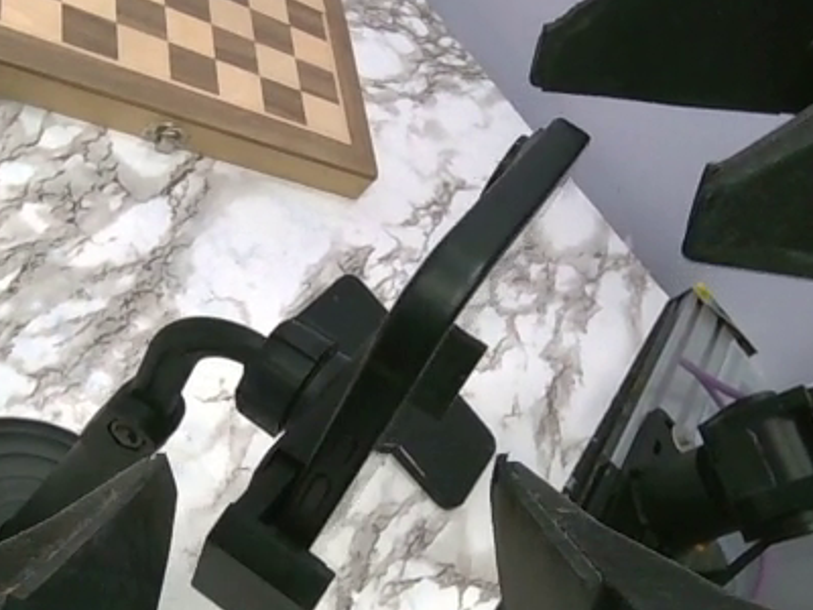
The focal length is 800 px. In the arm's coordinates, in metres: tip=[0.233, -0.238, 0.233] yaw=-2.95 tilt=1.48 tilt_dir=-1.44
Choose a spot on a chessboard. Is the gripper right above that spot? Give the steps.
Chessboard: pixel (171, 15)
Going straight down, the gripper lands at: (246, 543)
Gap right in the picture ≈ -0.016 m
Gap up in the picture ≈ 0.380 m
Picture right, in the arm's axes = (cos(yaw), sin(yaw)) = (cos(-2.95), sin(-2.95)) = (-0.982, -0.190)
Picture up, in the arm's axes = (-sin(yaw), cos(yaw)) = (0.190, -0.982)
Move = gap right × picture right + gap up × picture up = -0.016 × (-0.982, -0.190) + 0.380 × (0.190, -0.982) = (0.088, -0.370) m
New position = tip + move = (0.233, -0.238) + (0.088, -0.370) = (0.321, -0.608) m
Distance to move = √(0.088² + (-0.370)²) = 0.380 m
Lined up (within 0.02 m)? 0.380 ≥ 0.02, so no
